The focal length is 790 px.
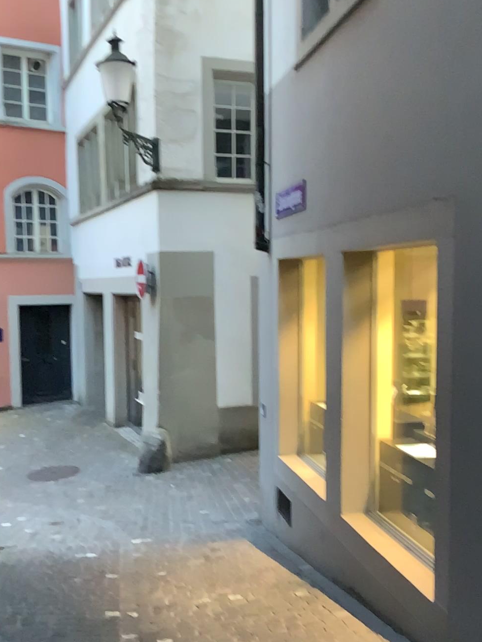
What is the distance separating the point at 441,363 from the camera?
3.52 m

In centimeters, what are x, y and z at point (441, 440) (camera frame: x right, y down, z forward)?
(90, 54, 353)

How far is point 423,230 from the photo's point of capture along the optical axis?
3941 millimetres

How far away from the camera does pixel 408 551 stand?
4.32 m

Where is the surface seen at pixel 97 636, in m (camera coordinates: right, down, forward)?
(-0.77, 1.70, 4.17)

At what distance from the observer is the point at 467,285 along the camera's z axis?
337 centimetres

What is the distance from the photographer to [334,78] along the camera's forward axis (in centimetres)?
497

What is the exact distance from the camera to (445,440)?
3.52 meters

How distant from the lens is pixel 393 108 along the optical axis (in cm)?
414

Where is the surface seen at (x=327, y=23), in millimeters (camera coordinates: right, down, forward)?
(533, -1845, 4966)

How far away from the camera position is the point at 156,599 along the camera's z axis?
15.7 feet

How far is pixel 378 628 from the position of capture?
164 inches
